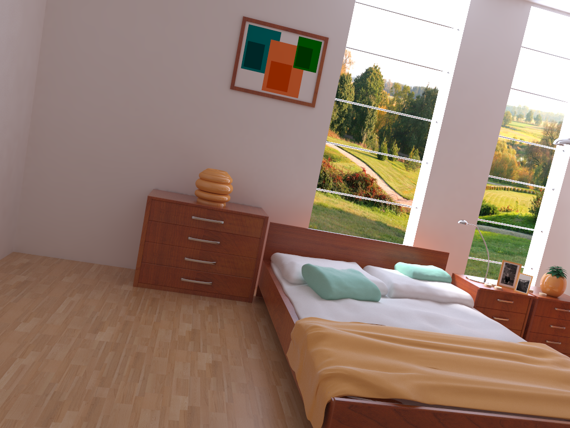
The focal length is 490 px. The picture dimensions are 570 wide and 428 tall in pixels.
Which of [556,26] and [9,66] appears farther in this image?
[556,26]

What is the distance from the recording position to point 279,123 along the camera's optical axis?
3.70 m

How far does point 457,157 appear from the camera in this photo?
3979mm

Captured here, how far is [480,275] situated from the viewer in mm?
6133

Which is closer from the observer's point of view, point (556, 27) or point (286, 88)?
point (286, 88)

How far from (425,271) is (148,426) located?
225 cm

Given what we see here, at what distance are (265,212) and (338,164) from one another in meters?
2.59

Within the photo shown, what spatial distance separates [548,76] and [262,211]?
4.25m

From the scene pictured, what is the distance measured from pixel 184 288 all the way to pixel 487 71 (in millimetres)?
2864

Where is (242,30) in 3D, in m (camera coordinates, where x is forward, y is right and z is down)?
(3.54, -0.30, -1.31)

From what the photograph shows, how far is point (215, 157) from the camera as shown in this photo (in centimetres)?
366

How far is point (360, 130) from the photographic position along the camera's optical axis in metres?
5.95

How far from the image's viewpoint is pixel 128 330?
2.60 metres

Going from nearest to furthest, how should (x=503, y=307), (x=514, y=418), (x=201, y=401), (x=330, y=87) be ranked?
(x=514, y=418)
(x=201, y=401)
(x=503, y=307)
(x=330, y=87)

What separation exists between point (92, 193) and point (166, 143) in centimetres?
63

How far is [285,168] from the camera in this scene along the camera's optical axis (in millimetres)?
3757

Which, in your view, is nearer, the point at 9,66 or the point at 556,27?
the point at 9,66

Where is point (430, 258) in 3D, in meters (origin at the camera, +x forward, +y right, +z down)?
(3.80, 1.12, 0.34)

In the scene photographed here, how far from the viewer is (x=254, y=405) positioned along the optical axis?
2097 millimetres

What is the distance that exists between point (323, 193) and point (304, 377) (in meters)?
4.10

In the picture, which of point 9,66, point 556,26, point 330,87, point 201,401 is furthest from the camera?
point 556,26

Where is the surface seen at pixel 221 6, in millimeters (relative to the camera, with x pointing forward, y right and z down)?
(3499, -452, -1470)

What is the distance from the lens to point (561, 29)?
5.73m
